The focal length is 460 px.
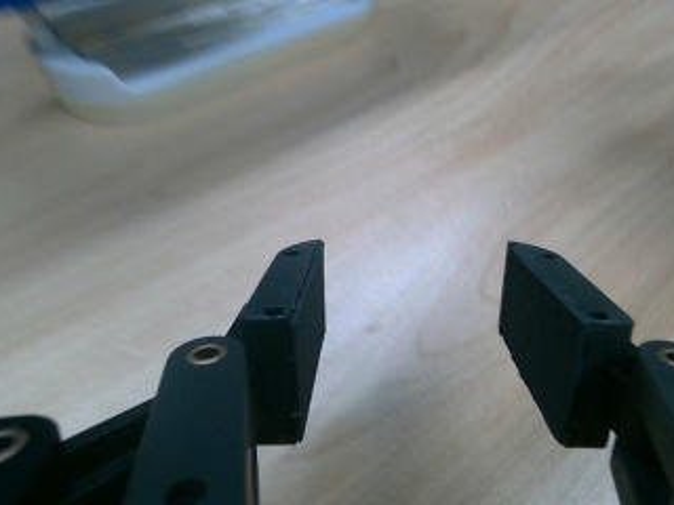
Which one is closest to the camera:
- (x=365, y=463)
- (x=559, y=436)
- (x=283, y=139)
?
(x=559, y=436)

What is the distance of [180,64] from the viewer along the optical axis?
202 millimetres

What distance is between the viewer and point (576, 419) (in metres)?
0.071

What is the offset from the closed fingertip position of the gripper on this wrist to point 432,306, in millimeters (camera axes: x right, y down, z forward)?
(13, 10, 32)

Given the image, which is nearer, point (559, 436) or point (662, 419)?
point (662, 419)

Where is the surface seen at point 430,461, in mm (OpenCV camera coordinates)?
(24, 55, 117)

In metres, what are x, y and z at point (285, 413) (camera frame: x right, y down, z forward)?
(-0.008, 0.026, 0.073)

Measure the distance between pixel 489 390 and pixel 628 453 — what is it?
66 millimetres

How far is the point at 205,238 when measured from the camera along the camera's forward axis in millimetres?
163

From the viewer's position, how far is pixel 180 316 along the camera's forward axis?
5.70 inches

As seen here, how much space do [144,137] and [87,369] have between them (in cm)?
10.2

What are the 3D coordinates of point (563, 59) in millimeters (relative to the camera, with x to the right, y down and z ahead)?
(121, -103, 235)

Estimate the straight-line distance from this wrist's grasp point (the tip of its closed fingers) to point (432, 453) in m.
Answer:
0.046

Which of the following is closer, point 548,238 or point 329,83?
point 548,238

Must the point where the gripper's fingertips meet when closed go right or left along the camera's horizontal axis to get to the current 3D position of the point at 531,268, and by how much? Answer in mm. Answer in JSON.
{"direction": "right", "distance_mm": 19}

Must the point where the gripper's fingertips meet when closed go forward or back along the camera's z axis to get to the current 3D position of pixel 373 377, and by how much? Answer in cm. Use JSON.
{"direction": "forward", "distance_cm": 1.9}

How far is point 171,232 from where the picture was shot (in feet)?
0.541

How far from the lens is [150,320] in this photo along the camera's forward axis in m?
0.144

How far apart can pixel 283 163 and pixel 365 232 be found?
0.159 ft

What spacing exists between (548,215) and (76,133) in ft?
0.638

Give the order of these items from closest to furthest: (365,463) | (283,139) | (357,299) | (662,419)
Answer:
(662,419) → (365,463) → (357,299) → (283,139)

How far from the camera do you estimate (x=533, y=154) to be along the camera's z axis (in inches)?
7.43

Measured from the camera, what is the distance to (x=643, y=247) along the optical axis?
0.519 ft

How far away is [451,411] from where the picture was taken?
12.4 centimetres

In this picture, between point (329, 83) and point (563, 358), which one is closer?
point (563, 358)

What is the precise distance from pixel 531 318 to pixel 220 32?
207 millimetres

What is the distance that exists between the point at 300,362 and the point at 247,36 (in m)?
0.191
